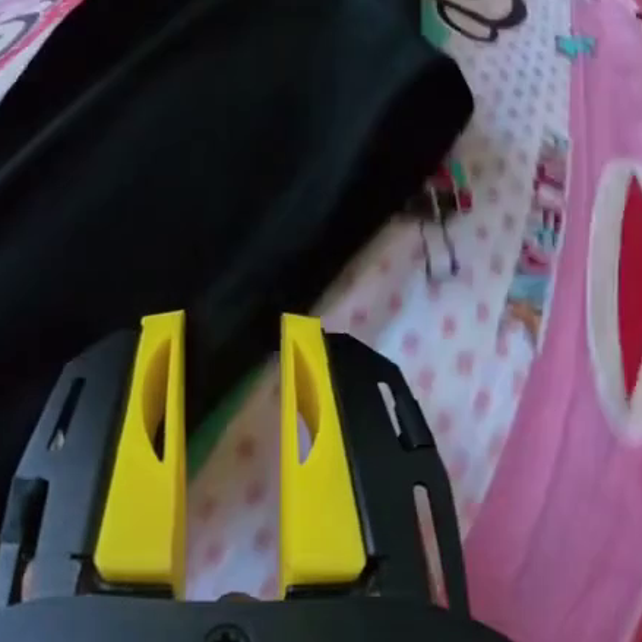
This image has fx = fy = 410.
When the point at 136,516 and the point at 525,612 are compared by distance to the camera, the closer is the point at 136,516.
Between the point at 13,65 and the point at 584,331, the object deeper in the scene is the point at 13,65.
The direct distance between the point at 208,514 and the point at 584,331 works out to 202 mm.
